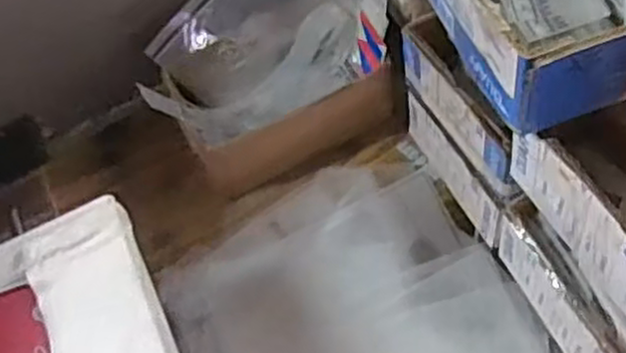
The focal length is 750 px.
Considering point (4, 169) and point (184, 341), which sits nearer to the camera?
point (184, 341)

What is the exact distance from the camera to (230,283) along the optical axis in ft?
2.411

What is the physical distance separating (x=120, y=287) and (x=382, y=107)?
1.102ft

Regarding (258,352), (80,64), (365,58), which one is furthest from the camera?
(80,64)

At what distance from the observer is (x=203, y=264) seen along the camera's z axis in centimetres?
74.6

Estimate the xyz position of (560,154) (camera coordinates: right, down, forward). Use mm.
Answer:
(152, -14, 445)

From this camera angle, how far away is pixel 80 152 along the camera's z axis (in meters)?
0.846

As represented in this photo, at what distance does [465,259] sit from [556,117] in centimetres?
25.9

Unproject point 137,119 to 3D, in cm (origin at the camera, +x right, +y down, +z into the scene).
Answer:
(-19.3, -6.5, 86.4)

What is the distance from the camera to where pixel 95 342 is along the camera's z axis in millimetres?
536

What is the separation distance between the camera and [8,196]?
80.7cm

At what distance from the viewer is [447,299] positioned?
2.234ft

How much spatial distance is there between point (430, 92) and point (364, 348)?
234 mm

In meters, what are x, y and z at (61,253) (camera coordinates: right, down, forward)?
(-0.179, 0.055, 0.573)

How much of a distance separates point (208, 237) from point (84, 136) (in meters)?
0.209

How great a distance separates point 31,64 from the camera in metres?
0.825

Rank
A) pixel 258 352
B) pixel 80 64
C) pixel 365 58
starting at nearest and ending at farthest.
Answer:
pixel 258 352
pixel 365 58
pixel 80 64

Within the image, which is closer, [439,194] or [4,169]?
[439,194]

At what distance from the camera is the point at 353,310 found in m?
0.688

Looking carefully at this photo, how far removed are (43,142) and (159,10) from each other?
0.194m

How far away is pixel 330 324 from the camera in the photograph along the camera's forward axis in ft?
2.255

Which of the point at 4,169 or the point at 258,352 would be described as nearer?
the point at 258,352

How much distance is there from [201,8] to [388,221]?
0.284m
